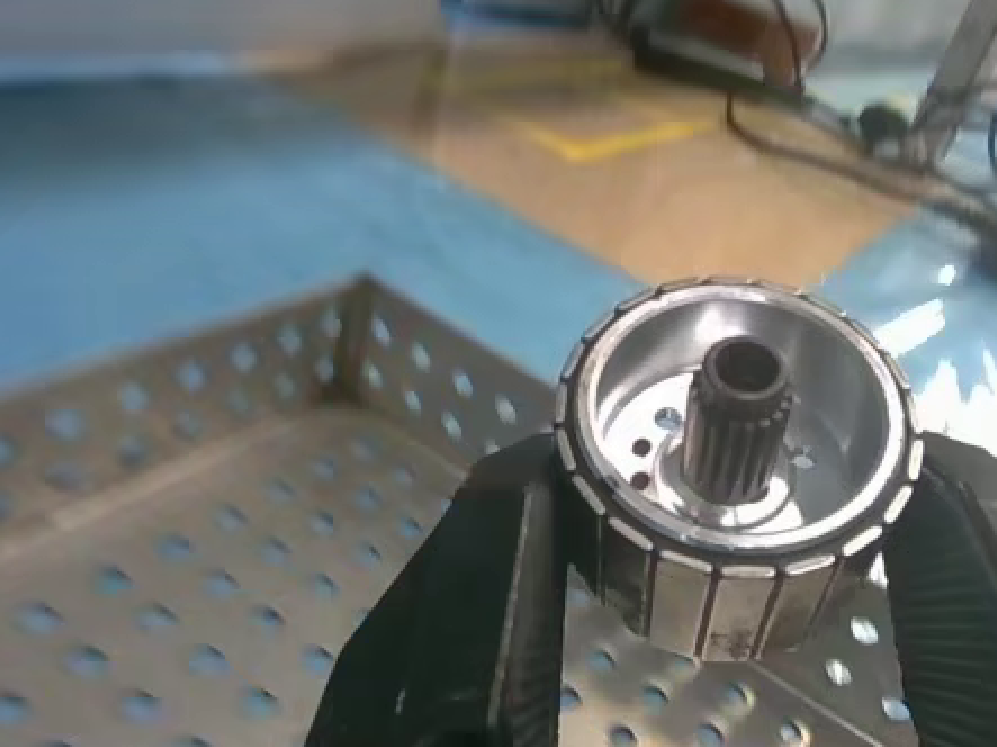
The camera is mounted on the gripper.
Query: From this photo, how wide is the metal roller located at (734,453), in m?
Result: 0.036 m
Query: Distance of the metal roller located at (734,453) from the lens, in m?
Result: 0.086 m
